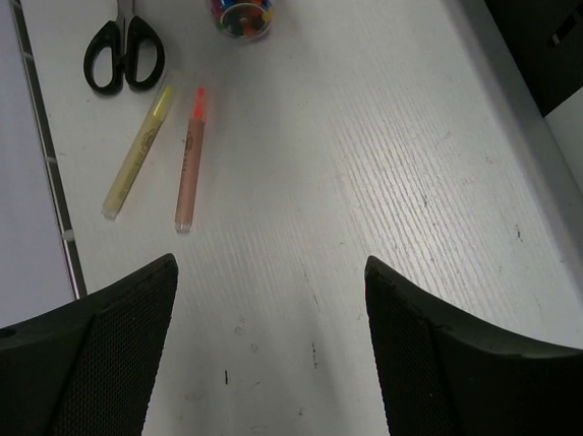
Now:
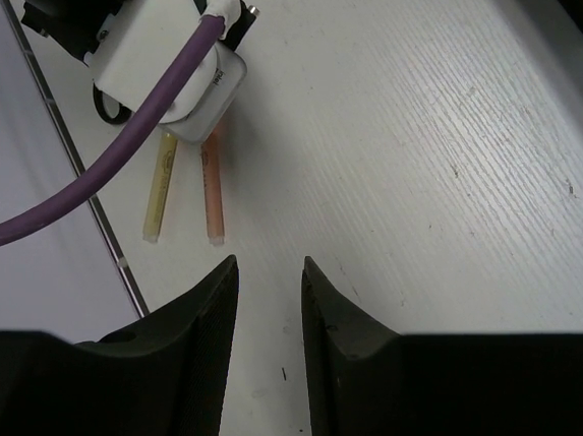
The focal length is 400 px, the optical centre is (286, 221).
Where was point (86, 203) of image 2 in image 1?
[43, 165]
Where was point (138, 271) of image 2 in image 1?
[85, 248]
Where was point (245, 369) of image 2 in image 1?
[184, 367]
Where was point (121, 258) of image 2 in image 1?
[68, 231]
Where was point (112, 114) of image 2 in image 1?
[100, 83]
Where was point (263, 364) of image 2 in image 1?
[205, 364]
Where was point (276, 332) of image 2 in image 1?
[226, 331]
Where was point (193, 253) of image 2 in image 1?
[153, 237]
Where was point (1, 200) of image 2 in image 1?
out of view
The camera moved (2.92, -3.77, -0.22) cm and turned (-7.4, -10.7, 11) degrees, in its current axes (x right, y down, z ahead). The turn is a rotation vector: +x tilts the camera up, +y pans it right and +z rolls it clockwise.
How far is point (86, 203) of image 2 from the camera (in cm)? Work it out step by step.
Same point in image 1: (43, 165)
Lens distortion: small
With the camera's turn undone = (43, 165) rotated by (7.4, 10.7, -11) degrees = (122, 157)
Disparity in y = 157 - 203 = -46 px
Pixels from centre = 157 - 221 = -64 px
Depth = (focal length * move down - pixels from centre * move ahead) / disparity = (400 * (-3.77) - (-64) * (-0.22)) / (-46) = (-1508 - 14.08) / (-46) = -1522.08 / (-46) = 33.1 cm
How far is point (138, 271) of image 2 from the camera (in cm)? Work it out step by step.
Same point in image 1: (85, 248)
Lens distortion: small
With the camera's turn undone = (85, 248) rotated by (7.4, 10.7, -11) degrees = (175, 225)
Disparity in y = 225 - 271 = -46 px
Pixels from centre = 225 - 221 = 4 px
Depth = (focal length * move down - pixels from centre * move ahead) / disparity = (400 * (-3.77) - 4 * (-0.22)) / (-46) = (-1508 - (-0.88)) / (-46) = -1507.12 / (-46) = 32.8 cm
